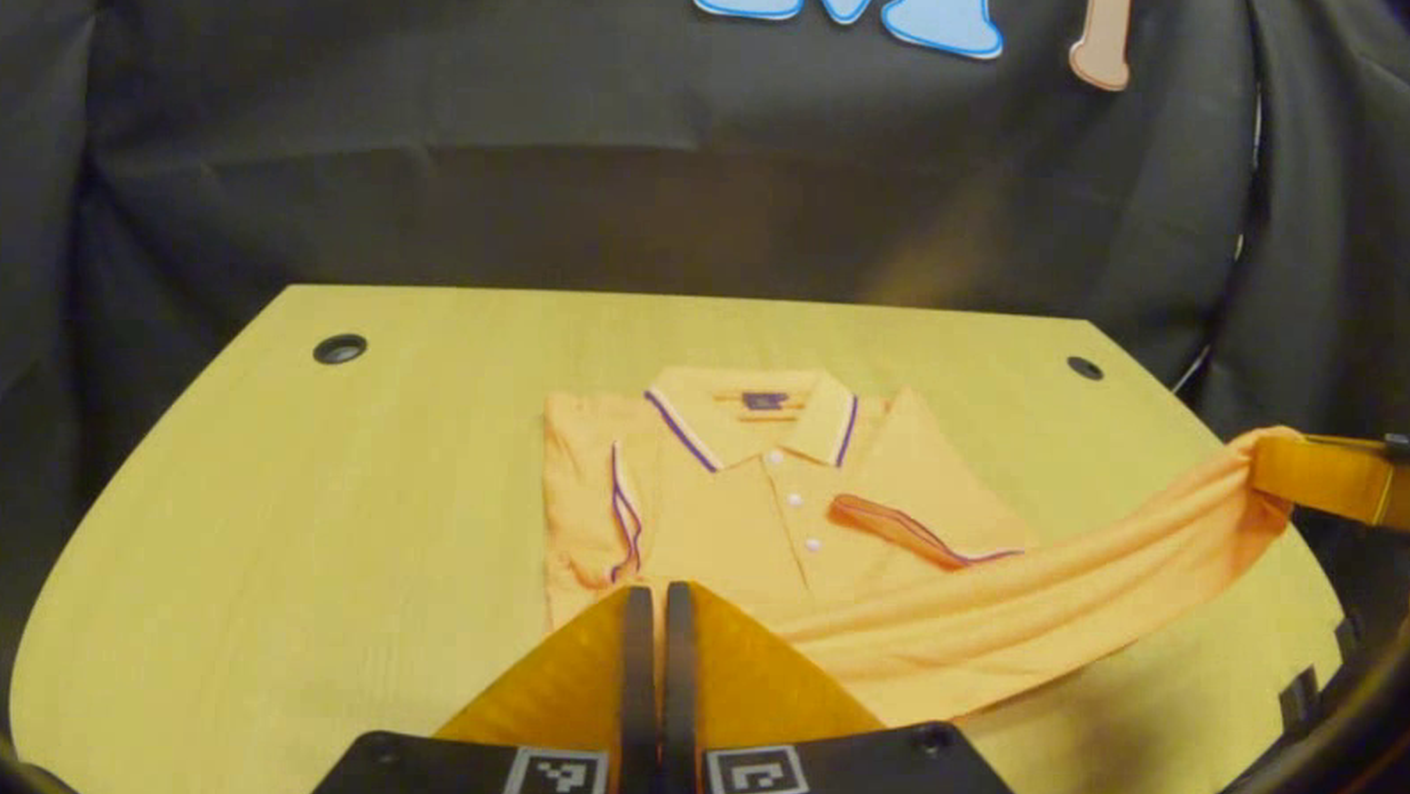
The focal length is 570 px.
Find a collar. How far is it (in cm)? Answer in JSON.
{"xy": [691, 393], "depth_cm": 48.3}
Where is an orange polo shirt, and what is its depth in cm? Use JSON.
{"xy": [769, 487], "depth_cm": 39.3}
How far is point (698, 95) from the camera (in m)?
0.569
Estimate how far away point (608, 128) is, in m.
0.586
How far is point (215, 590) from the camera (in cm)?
24.9
